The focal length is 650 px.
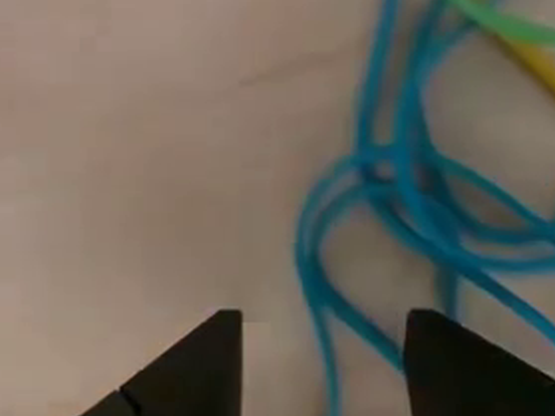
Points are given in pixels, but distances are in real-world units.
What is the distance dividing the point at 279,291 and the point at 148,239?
0.97 inches

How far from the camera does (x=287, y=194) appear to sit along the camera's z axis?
10.8 cm

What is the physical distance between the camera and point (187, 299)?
114 millimetres

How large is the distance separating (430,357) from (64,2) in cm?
7.8

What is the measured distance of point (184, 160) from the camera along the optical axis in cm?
10.8

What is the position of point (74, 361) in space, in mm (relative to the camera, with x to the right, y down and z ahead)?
(-38, 29, 118)

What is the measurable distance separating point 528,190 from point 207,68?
5.6cm

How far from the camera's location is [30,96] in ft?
0.347

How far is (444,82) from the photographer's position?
10.3 centimetres

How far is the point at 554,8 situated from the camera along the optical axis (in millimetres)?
100

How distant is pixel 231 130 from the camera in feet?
0.349

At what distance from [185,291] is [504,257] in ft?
0.180

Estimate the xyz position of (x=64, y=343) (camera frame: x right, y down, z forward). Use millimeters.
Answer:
(-40, 25, 117)

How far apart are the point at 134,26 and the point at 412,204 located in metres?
0.054

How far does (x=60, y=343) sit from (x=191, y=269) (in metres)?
0.029

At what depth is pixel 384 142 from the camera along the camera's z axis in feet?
0.346

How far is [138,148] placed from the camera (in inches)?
4.23

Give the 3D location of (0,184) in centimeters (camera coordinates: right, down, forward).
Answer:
(-4.8, -0.4, 11.0)
